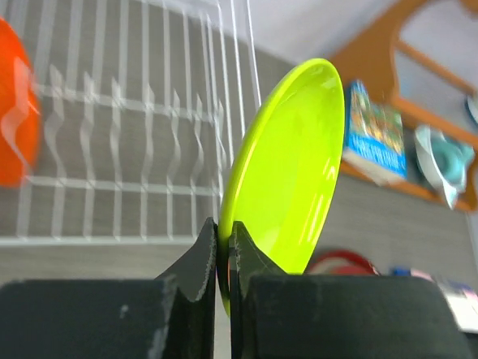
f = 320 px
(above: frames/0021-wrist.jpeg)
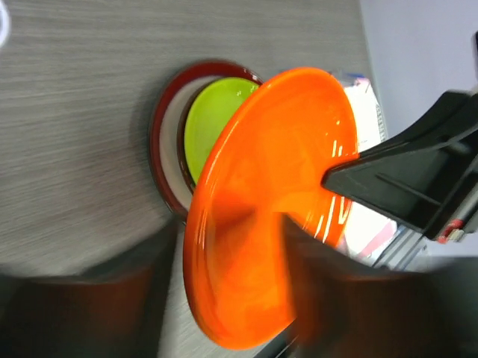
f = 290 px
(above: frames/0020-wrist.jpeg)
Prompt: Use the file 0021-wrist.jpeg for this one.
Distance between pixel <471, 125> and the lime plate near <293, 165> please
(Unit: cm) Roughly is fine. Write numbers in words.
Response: Fifty-four centimetres.

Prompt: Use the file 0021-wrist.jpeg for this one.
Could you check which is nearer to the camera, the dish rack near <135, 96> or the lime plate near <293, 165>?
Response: The lime plate.

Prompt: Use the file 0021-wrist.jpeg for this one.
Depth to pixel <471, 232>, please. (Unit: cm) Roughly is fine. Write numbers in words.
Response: Seventy-three centimetres.

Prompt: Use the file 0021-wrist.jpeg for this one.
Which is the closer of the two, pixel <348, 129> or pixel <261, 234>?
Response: Pixel <261, 234>.

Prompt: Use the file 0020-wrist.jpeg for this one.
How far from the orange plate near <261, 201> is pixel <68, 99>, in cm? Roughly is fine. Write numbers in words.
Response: Nineteen centimetres.

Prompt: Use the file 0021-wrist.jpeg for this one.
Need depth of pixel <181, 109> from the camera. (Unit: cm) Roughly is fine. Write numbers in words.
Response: Forty-six centimetres.

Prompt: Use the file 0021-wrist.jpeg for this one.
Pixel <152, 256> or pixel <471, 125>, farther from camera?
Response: Pixel <471, 125>.

